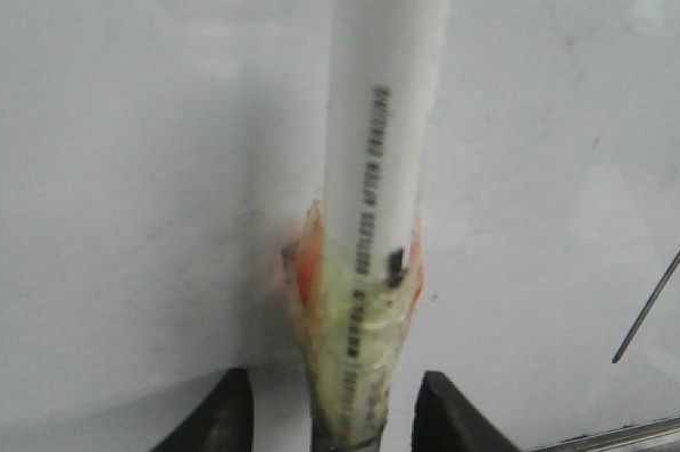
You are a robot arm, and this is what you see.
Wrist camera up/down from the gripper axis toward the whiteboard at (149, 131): up
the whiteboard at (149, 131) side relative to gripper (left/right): left
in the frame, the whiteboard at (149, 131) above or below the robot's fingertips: above
